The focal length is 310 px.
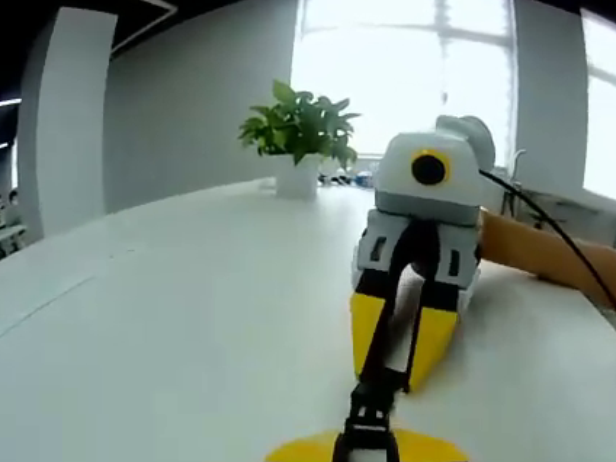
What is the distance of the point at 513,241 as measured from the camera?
26.3 cm

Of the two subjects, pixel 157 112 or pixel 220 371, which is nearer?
pixel 220 371

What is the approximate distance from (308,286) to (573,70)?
2610 millimetres

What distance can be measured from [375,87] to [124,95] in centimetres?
268.0

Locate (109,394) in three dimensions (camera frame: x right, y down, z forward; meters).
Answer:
(-0.121, 0.085, 0.134)

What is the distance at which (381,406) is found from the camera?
0.12 m

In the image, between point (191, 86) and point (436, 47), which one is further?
point (191, 86)

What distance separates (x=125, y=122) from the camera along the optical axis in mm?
2825

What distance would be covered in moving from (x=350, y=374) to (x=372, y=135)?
2317 mm

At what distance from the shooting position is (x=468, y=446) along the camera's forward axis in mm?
98

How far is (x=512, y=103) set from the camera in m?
1.80

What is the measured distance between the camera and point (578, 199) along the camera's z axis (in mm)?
1625

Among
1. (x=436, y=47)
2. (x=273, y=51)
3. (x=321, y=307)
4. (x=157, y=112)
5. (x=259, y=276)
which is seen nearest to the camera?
(x=321, y=307)

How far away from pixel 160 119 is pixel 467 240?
3159 millimetres

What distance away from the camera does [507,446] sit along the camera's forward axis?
0.09 metres

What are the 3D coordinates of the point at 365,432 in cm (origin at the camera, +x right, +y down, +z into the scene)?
(2.2, 8.4, 10.8)

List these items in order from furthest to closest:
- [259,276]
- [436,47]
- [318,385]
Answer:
1. [436,47]
2. [259,276]
3. [318,385]

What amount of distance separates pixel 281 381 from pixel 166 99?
315.6cm

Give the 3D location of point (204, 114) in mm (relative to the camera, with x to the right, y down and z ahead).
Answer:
(-943, -1069, 2518)

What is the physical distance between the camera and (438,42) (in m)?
1.92

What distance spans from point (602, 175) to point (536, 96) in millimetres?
781

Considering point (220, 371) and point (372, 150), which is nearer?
point (220, 371)

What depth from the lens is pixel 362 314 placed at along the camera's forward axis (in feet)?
0.54
